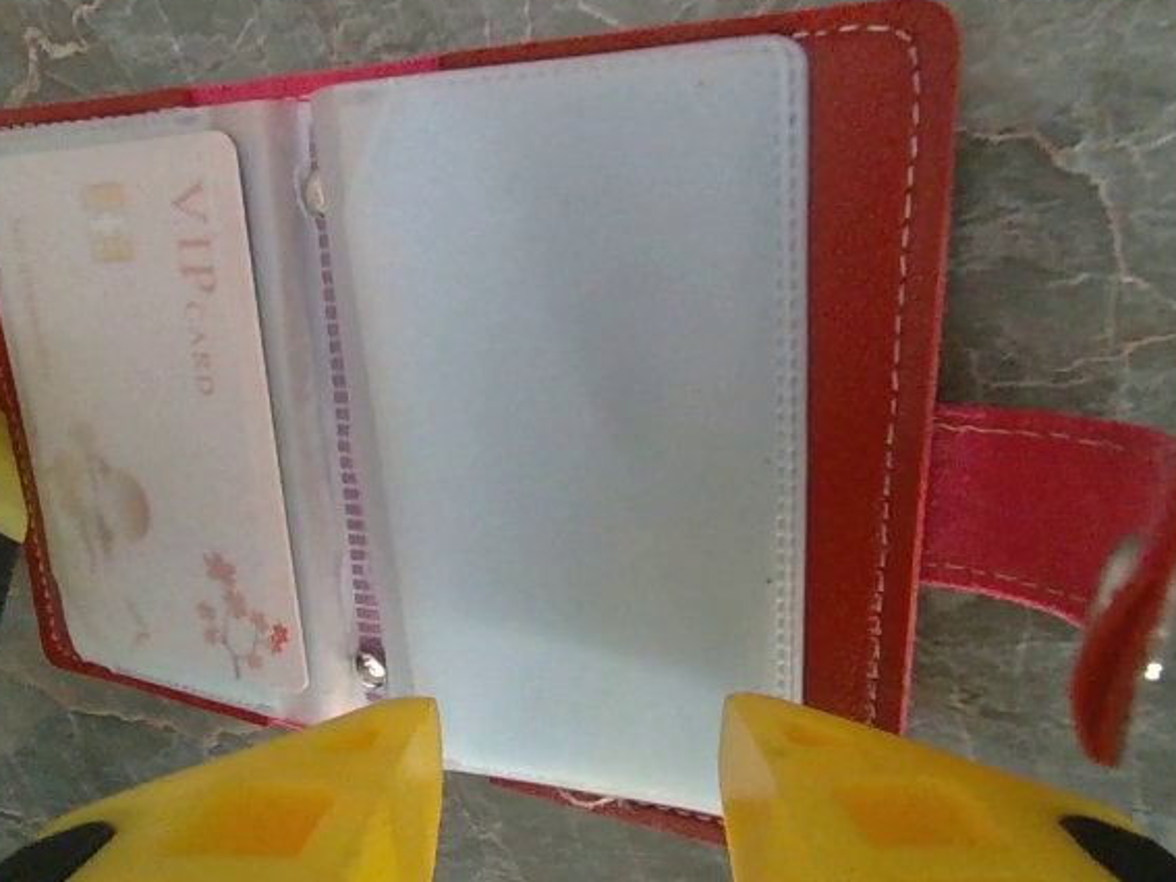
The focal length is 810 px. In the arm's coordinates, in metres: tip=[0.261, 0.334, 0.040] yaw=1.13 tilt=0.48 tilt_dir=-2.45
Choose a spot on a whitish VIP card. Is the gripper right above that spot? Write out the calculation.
Whitish VIP card: pixel (119, 247)
Where the gripper would land: (627, 670)
Error right in the picture: about -0.082 m
Error up in the picture: about 0.053 m
Picture right, in the arm's axes = (cos(yaw), sin(yaw)) = (cos(1.13), sin(1.13)) = (0.427, 0.904)
Picture up, in the arm's axes = (-sin(yaw), cos(yaw)) = (-0.904, 0.427)
Move = error right * picture right + error up * picture up = -0.082 * (0.427, 0.904) + 0.053 * (-0.904, 0.427) = (-0.083, -0.051) m
Target = tip + move = (0.261, 0.334) + (-0.083, -0.051) = (0.178, 0.283) m
Length of the move = sqrt((-0.083)^2 + (-0.051)^2) = 0.097 m
Lined up (within 0.02 m)? 0.097 >= 0.02, so no
